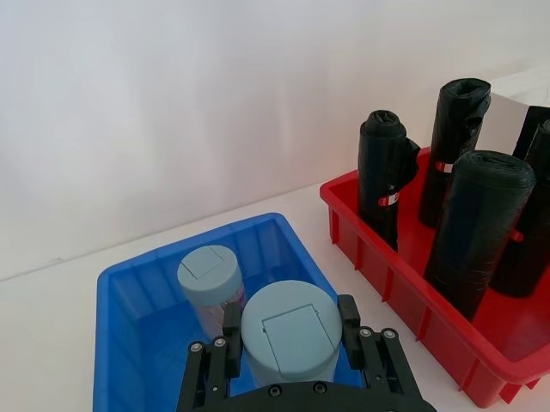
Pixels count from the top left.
| depth order point (472,261) vs the light blue lid at (291,330) - farther | point (472,261) |
| the light blue lid at (291,330)–point (495,365) distance | 13.3 cm |
| depth at point (357,21) | 39.0 cm |
| camera-to-point (313,131) distance | 44.5 cm |
